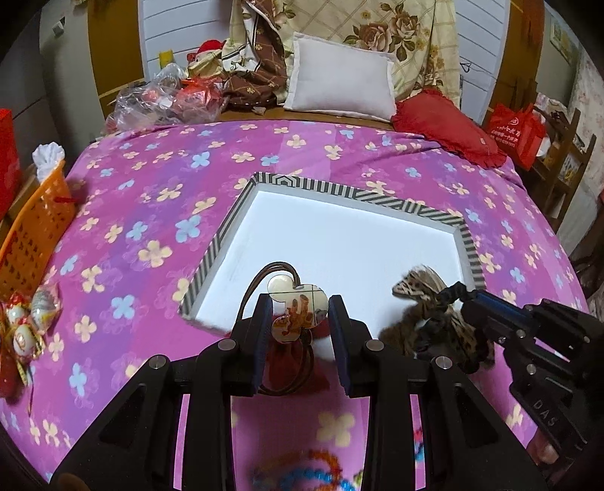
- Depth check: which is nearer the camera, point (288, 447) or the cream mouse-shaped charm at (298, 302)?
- the cream mouse-shaped charm at (298, 302)
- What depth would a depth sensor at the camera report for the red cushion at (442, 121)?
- about 22.2 inches
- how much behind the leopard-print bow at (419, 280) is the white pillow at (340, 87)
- about 16.2 inches
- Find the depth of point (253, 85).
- about 24.7 inches
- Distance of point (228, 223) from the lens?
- about 10.7 inches
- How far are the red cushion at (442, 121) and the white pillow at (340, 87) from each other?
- about 14.3 inches
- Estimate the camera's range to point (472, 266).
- about 10.0 inches
